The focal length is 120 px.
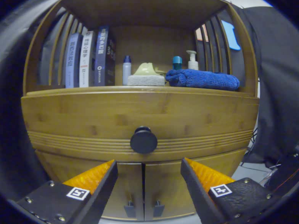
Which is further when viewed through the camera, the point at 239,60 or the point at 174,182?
the point at 239,60

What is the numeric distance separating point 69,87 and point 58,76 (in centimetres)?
6.3

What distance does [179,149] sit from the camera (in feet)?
0.684

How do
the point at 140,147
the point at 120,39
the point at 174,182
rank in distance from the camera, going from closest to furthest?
the point at 140,147, the point at 174,182, the point at 120,39

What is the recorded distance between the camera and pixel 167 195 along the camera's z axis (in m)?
0.225

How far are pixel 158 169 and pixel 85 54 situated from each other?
1.446 feet

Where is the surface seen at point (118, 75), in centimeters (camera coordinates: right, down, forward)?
(-13.8, -18.6, 51.6)

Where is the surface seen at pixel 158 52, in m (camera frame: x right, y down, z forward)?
(0.040, -0.312, 0.513)

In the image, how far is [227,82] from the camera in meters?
0.263

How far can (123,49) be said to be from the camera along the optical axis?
1.625 feet

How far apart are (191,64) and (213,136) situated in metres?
0.380

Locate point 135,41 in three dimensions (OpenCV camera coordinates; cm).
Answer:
(-6.6, -38.0, 49.0)

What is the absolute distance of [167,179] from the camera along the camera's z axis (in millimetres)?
212

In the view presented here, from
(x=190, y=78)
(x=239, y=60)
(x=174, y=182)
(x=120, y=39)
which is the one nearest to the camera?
(x=174, y=182)

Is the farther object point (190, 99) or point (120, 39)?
point (120, 39)

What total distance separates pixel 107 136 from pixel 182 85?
0.206m

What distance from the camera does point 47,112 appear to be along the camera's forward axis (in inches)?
6.82

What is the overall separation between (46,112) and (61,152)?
0.316ft

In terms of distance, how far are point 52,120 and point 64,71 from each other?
259 millimetres

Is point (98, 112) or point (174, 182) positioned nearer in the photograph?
point (98, 112)

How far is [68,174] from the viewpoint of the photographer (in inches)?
7.89

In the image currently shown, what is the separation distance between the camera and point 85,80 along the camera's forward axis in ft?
1.206

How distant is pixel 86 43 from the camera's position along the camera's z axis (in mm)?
332
